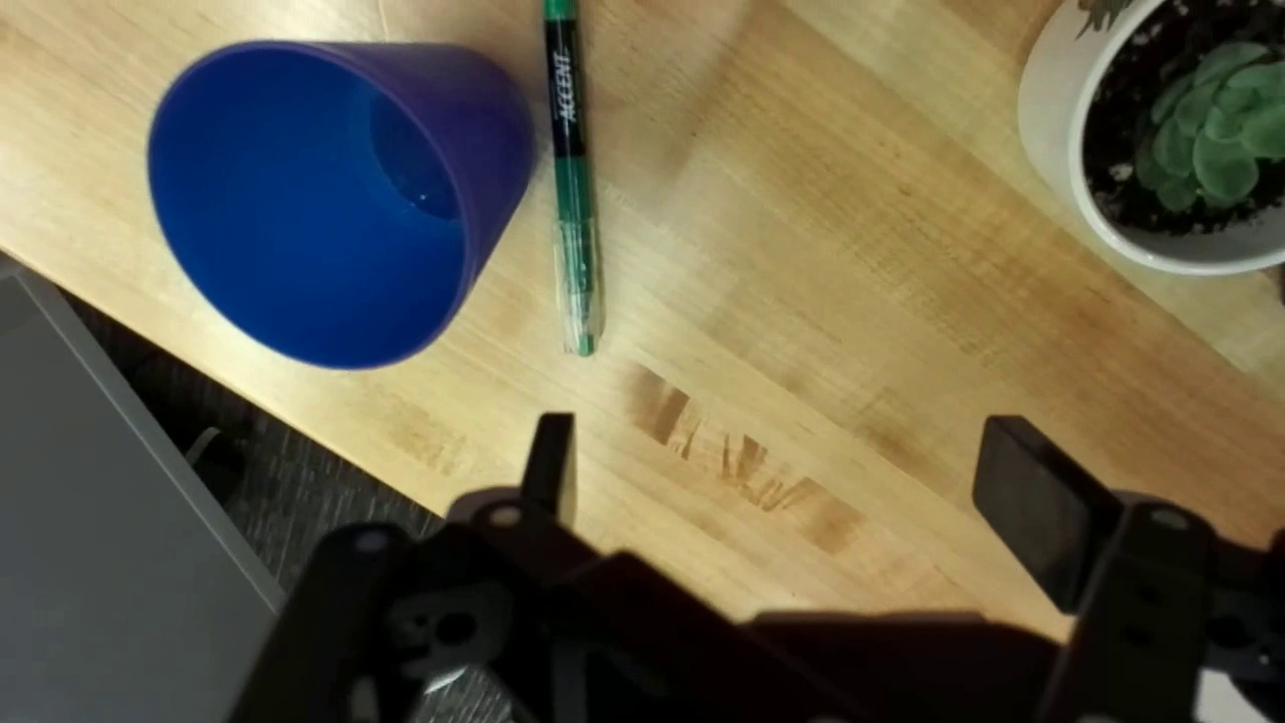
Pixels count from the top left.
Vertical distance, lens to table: 252 mm
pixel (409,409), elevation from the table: 0 mm
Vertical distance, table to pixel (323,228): 47 mm
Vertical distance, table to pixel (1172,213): 35 mm
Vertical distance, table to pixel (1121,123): 39 mm
